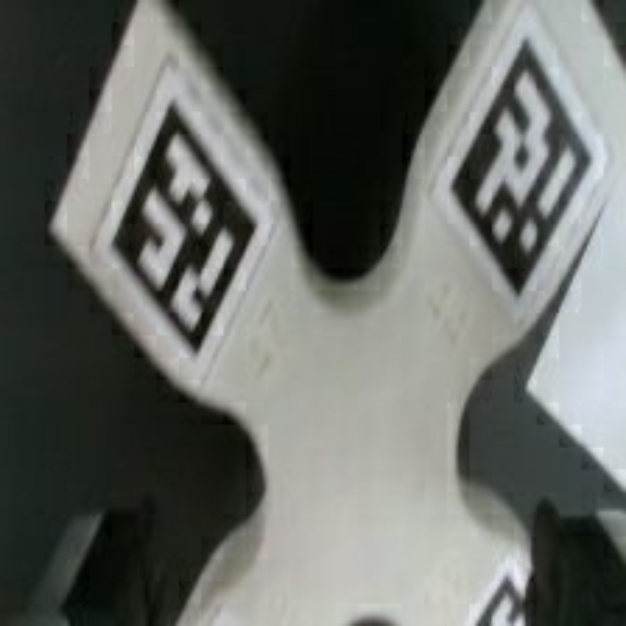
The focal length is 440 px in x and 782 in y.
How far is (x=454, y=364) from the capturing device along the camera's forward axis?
0.09m

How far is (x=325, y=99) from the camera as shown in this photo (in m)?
0.12

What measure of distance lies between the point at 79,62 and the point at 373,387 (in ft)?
0.30

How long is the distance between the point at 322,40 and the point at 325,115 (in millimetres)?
11

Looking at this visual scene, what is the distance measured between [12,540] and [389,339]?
12.7cm

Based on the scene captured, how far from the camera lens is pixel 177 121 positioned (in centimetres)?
8.1

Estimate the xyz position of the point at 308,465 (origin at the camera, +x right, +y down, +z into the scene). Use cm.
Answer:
(-0.2, 1.9, 9.4)

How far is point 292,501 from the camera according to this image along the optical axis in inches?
3.74

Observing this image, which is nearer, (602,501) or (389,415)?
(389,415)

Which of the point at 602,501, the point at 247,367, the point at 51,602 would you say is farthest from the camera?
the point at 602,501

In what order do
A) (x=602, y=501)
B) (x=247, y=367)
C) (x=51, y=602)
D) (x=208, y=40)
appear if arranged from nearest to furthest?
(x=51, y=602)
(x=247, y=367)
(x=208, y=40)
(x=602, y=501)

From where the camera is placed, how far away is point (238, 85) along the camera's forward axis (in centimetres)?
11.9

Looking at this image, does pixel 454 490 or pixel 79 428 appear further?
pixel 79 428

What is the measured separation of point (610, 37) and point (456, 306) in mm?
76

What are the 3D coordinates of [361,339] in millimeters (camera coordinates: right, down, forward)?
(9, 4, 90)

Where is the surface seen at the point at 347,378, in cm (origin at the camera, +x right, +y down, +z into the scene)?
(0.6, 0.8, 9.1)

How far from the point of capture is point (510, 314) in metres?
0.09

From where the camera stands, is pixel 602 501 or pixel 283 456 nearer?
pixel 283 456

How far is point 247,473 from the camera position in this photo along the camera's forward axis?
0.454 feet

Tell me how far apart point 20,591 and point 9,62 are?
0.304 feet

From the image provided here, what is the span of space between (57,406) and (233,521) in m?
0.06

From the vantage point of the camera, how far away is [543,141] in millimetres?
85

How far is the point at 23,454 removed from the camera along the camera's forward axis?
13.4cm
